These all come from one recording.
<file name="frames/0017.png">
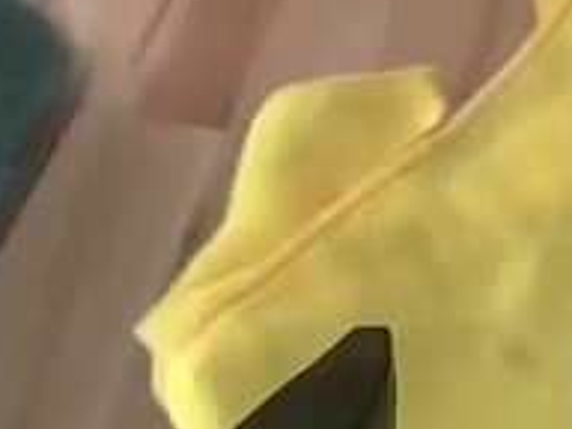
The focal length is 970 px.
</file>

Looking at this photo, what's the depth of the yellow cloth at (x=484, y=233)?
Maybe 25 cm.
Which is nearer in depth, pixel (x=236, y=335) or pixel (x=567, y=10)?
Pixel (x=236, y=335).
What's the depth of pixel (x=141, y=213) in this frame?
I'd estimate 34 cm.
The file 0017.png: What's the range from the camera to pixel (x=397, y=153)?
Looks like 27 cm.
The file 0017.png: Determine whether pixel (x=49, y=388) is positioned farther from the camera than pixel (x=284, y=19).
No.
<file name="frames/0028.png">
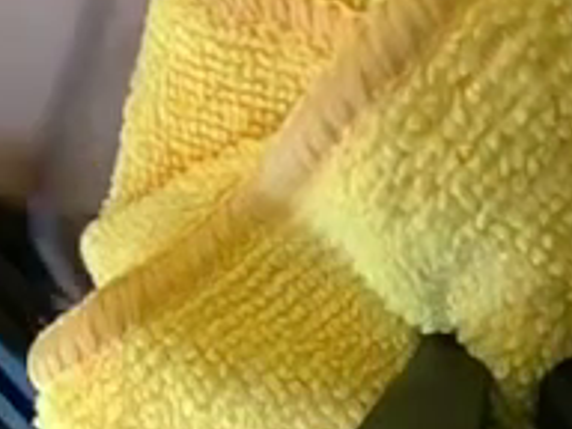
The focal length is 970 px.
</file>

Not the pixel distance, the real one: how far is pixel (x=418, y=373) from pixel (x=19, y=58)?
It comes to 22 cm.
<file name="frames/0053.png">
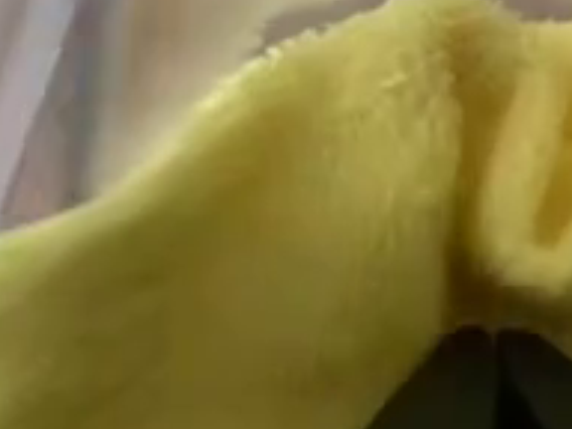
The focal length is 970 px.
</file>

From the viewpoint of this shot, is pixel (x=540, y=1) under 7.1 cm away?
No.
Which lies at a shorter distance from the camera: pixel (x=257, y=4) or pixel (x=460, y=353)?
Should be pixel (x=460, y=353).
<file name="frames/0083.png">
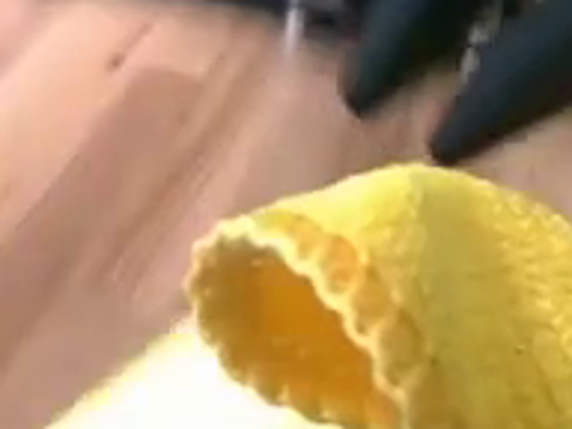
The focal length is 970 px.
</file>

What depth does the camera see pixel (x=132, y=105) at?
Approximately 50 cm.
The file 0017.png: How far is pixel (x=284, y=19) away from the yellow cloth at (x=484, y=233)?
roughly 16 cm
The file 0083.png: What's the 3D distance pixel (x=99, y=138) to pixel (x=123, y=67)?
It comes to 7 cm.
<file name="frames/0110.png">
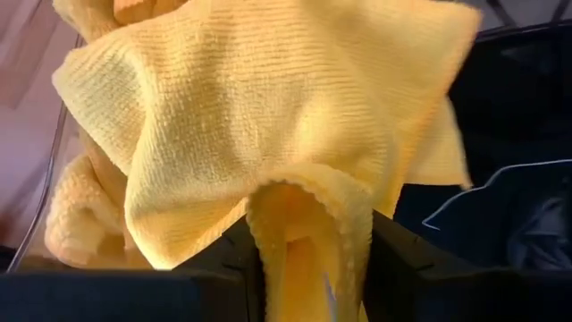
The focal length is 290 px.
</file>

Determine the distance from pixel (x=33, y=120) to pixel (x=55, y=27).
About 6 cm.
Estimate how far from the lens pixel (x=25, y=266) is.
Depth: 19 cm.
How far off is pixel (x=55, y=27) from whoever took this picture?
The camera is 17 cm from pixel (x=55, y=27).
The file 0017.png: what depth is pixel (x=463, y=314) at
Roughly 24 cm from the viewpoint.
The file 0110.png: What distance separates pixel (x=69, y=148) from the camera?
Its depth is about 19 cm.
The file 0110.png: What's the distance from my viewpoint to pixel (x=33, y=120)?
Maybe 18 cm.
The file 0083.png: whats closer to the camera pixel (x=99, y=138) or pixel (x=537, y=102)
The closer one is pixel (x=537, y=102).
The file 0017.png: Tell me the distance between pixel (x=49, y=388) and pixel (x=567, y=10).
Roughly 20 cm in a straight line.
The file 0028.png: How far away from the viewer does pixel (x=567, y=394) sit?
It's 8 cm away.
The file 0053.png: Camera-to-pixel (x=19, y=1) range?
Approximately 17 cm.
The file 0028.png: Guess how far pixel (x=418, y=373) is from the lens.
Somewhere near 9 cm.
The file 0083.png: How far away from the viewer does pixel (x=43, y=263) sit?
41 cm from the camera.
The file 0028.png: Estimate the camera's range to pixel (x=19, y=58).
28 cm from the camera.
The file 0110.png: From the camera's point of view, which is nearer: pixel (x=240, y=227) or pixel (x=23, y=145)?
The closer one is pixel (x=240, y=227).
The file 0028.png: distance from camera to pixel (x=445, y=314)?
It's about 9 cm away.
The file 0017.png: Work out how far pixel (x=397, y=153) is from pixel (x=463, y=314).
I get 5 cm.
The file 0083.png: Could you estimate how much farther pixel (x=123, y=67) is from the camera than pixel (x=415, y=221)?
Roughly 45 cm farther from the camera.
